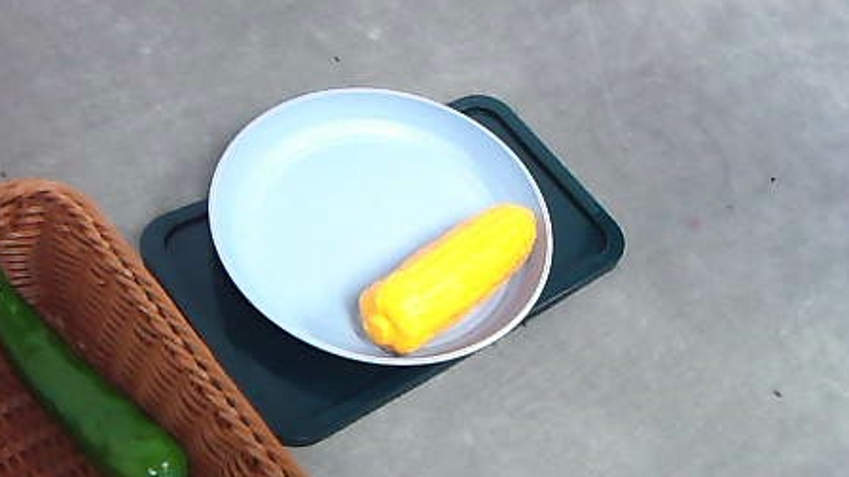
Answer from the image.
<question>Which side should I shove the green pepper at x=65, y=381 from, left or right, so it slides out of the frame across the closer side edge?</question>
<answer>right</answer>
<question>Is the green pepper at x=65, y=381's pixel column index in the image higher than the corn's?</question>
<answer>no</answer>
